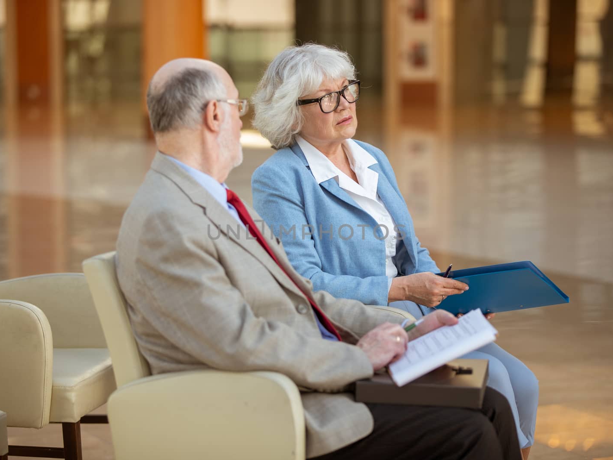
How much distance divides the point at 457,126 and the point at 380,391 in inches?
1261

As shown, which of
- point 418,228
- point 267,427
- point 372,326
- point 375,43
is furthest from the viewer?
point 375,43

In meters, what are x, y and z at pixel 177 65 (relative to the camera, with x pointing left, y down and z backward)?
(0.34, -0.43, -4.49)

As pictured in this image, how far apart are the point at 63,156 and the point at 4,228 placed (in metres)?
11.1

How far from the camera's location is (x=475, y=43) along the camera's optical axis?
5235cm

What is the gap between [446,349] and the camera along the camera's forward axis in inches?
173

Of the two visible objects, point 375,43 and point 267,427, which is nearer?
point 267,427

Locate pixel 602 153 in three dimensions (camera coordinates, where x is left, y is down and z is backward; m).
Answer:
(-4.45, -1.15, -25.64)

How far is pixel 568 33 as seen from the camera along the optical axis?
5382cm

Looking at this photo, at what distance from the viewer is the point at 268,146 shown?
27.5 metres

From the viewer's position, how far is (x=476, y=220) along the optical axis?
631 inches

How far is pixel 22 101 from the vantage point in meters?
55.1

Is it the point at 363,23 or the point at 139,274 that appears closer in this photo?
the point at 139,274

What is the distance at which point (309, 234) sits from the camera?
19.5 feet

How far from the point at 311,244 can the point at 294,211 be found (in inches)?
5.4

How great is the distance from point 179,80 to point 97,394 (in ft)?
5.83

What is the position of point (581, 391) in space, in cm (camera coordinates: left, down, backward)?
(-126, 74, -778)

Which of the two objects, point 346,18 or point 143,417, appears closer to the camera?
point 143,417

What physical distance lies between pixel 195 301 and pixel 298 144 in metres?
2.23

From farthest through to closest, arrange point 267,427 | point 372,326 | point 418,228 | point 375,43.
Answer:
point 375,43, point 418,228, point 372,326, point 267,427

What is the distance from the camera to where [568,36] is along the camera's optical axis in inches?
2119

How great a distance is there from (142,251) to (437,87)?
4516cm

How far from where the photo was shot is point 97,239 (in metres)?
14.6
